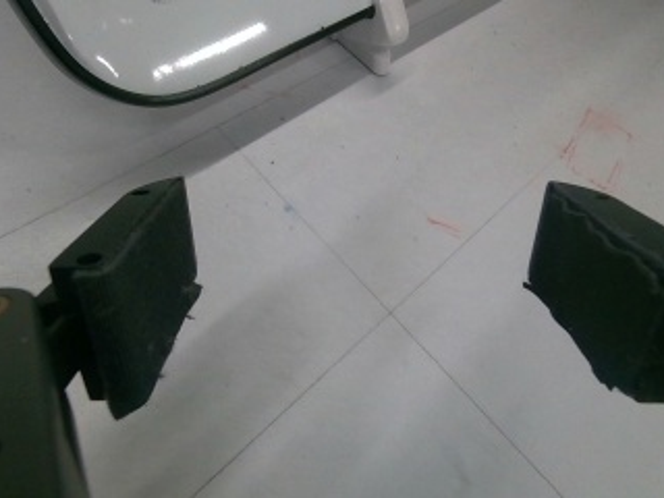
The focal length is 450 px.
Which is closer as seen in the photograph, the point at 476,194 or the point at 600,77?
the point at 476,194

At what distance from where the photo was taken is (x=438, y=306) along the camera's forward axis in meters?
0.153

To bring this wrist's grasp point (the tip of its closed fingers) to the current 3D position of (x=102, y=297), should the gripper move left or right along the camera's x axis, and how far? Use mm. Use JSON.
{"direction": "left", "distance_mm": 42}

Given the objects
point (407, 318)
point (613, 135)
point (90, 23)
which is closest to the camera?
point (90, 23)

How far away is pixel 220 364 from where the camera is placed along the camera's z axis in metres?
0.131

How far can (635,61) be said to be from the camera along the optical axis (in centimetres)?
24.5

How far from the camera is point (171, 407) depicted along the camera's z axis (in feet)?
0.404

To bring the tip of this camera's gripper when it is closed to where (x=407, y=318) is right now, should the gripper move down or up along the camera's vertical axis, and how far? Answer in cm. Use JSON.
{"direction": "down", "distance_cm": 2.8}

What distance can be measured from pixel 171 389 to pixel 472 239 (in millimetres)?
115

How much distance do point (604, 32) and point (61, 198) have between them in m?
0.284

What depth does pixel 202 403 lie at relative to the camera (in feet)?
0.411

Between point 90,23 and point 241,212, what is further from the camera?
point 241,212

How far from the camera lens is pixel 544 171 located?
192 millimetres

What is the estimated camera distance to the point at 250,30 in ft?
0.474

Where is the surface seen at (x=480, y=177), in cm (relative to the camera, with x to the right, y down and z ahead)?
(6.1, -2.9, 18.3)

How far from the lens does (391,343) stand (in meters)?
0.144

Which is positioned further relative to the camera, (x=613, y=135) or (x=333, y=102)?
(x=613, y=135)

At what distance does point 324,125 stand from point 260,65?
0.038 metres

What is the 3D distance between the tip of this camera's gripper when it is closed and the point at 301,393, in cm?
5.4

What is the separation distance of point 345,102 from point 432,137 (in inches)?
1.54

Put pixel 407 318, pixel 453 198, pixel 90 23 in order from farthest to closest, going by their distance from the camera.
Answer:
pixel 453 198, pixel 407 318, pixel 90 23

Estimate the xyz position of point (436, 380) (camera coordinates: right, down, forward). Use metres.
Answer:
(0.033, 0.042, 0.141)

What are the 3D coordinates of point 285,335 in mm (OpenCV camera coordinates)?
(-14, 26, 138)

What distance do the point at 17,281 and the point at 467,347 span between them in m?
0.139

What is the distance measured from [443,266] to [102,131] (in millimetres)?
129

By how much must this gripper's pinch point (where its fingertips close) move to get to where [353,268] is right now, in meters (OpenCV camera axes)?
(0.002, 0.011, 0.046)

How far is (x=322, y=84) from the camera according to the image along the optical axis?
189 millimetres
